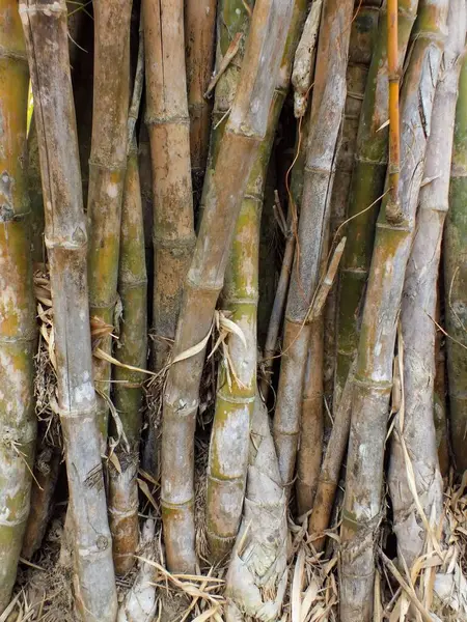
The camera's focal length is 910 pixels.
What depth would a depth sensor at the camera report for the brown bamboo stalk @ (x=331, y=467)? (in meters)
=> 2.22
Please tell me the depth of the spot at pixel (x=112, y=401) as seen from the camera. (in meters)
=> 2.19
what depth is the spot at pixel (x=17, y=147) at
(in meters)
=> 1.98
